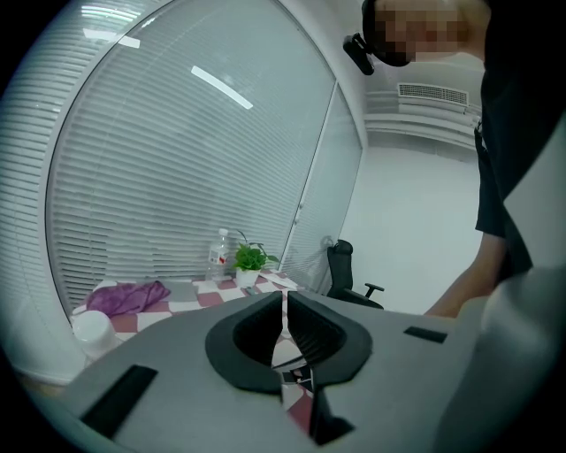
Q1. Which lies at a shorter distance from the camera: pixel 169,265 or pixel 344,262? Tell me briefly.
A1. Pixel 169,265.

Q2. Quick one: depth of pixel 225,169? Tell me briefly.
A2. Maybe 47.2 cm.

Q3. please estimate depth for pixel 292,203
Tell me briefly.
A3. Looks like 81.8 cm.

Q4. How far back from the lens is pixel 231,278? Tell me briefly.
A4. That's 56.3 cm.

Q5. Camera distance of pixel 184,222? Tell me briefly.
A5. It's 41.3 cm away.

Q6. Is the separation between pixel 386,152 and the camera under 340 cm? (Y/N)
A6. Y

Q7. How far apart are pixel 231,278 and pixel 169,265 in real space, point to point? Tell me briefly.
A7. Somewhere around 26.6 cm.

